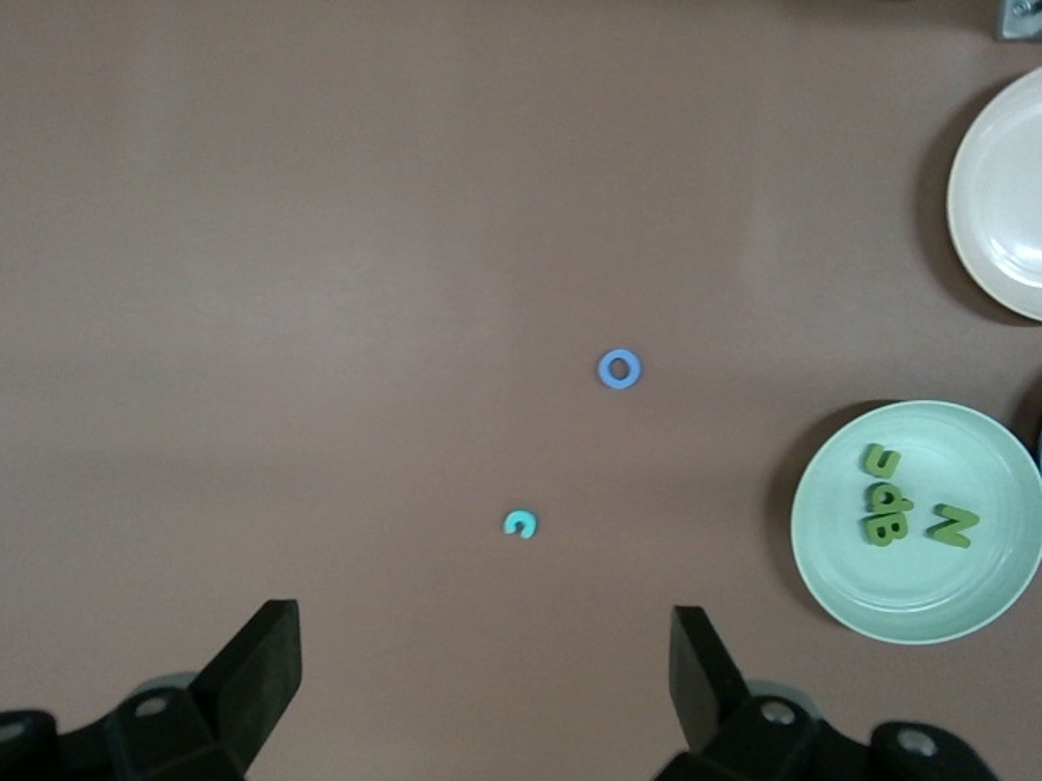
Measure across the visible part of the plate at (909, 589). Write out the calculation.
Real size ~ 19.6 cm
Edges: (916, 402), (916, 643)
Apparent size = 643 - 402 = 241 px
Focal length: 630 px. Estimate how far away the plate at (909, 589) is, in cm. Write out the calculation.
Depth = focal length * real size / apparent size = 630 * 19.6 / 241 = 51.2 cm
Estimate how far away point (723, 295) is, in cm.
51.3
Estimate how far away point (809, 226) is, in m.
0.505
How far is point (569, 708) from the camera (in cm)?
54.8
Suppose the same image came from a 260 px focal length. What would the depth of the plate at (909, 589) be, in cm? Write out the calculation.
Depth = focal length * real size / apparent size = 260 * 19.6 / 241 = 21.1 cm
